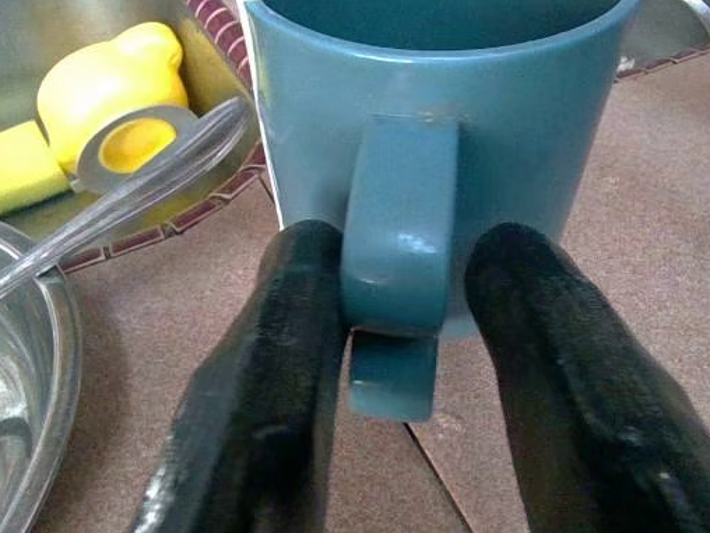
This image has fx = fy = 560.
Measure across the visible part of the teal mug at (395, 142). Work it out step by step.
Real size ≈ 7.0 cm
Opposite edges: (257, 96), (571, 202)
Apparent size = √((571 − 257)² + (202 − 96)²) = 331 px
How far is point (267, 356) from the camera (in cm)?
6.5
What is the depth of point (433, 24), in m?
0.16
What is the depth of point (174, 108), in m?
0.41
